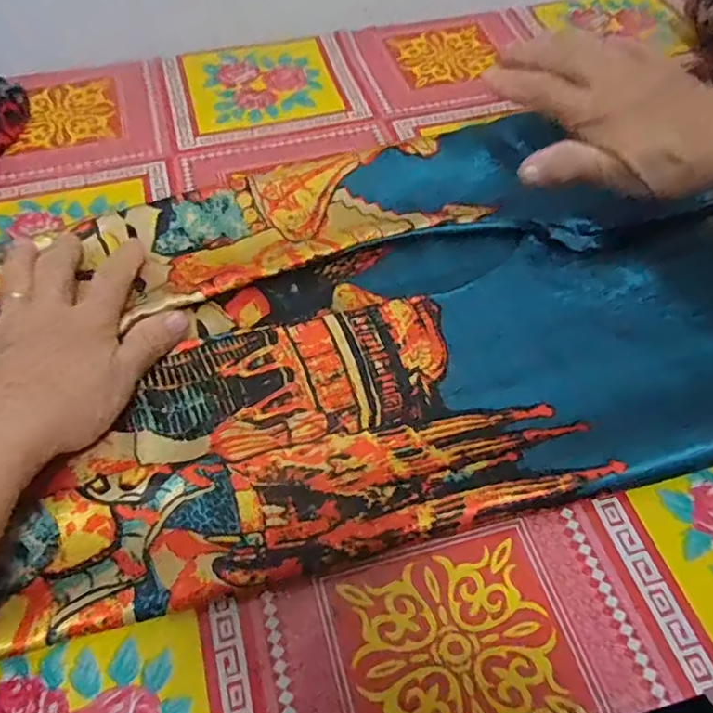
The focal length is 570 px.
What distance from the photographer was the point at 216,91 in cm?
48.1

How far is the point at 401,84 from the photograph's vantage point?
485 mm

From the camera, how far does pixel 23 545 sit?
0.843 feet

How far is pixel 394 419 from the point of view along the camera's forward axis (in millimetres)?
295

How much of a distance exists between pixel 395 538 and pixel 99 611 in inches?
5.13

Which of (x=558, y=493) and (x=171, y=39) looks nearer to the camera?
(x=558, y=493)

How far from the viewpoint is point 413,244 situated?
0.367m

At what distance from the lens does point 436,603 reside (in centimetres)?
24.3

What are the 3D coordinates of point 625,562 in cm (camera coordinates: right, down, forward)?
(12.2, 9.5, 25.2)

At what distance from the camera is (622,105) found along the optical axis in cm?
33.1

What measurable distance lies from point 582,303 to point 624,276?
0.035 m

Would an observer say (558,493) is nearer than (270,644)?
No

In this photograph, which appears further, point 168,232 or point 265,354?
point 168,232

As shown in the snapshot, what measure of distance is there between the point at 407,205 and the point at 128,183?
19.7 cm

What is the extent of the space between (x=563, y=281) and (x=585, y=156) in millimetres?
69

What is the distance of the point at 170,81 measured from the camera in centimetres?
48.7

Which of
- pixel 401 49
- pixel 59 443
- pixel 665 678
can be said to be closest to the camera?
pixel 665 678

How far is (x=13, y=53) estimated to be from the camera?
2.343 ft

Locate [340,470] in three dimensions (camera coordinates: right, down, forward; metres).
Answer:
(-0.008, 0.057, 0.276)

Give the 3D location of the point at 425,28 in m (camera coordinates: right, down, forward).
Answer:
(0.061, -0.287, 0.540)

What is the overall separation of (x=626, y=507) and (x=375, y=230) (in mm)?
215

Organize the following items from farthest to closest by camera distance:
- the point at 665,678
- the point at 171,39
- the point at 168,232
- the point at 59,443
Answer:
1. the point at 171,39
2. the point at 168,232
3. the point at 59,443
4. the point at 665,678

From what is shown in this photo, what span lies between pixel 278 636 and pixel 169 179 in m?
0.320
